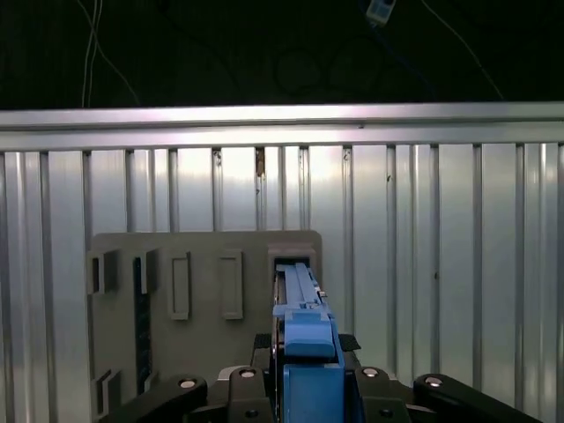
From where this photo was taken, how far away is pixel (x=404, y=95)? Use cm. Roughly is fine. Just the number. 114
how far between pixel (x=415, y=322) and pixel (x=279, y=35)
Use cm. Roughly is fine. Just the number. 107
depth from camera for pixel (x=279, y=35)
Use cm. Roughly is fine. Just the number. 113
Distance from camera to pixel (x=309, y=337): does it exceed 5.6 cm? Yes
Any idea how far pixel (x=307, y=230) is from pixel (x=309, y=337)? Use cm. Roughly is fine. Just the number. 19
